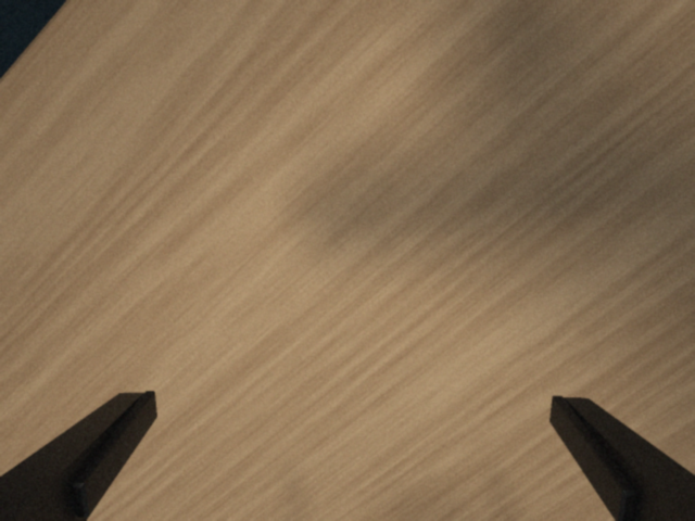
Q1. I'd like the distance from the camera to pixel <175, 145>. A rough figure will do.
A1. 22 centimeters or so.

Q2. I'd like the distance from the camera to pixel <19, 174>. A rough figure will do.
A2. 22 centimeters or so.

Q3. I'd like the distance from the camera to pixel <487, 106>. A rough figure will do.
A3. 21 centimeters or so.

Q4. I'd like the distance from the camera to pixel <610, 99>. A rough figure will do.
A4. 21 centimeters or so.

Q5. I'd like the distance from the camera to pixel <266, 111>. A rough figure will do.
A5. 21 centimeters or so.

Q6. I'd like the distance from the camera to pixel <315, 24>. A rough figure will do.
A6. 20 centimeters or so.

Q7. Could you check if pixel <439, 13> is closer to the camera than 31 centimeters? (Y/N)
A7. Y

